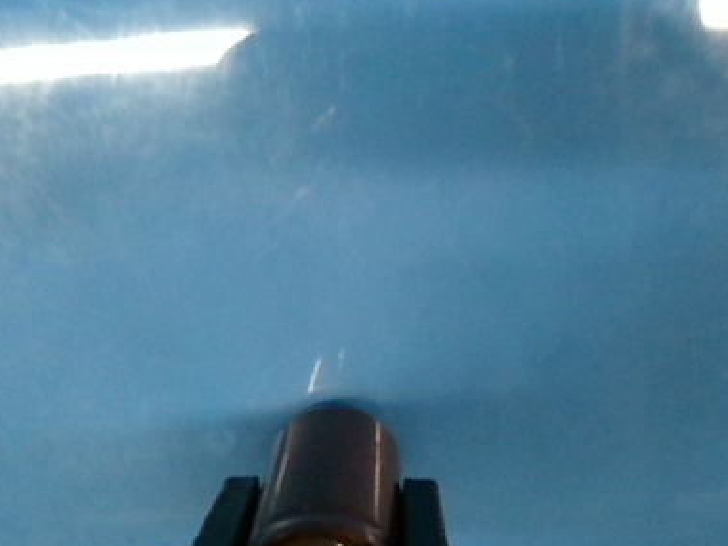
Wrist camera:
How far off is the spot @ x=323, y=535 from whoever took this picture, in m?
0.125

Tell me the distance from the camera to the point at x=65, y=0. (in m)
0.148

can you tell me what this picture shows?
a dark brown, rounded cylindrical object sits between two black gripper fingers at the bottom, against a glossy blue surface with bright light reflections near the top.

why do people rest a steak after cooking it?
so it keeps its juices

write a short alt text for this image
a dark brown cylinder between black gripper fingers over a shiny blue surface.

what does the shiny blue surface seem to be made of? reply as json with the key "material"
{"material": "smooth plastic or painted metal"}

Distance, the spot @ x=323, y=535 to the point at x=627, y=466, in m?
0.084

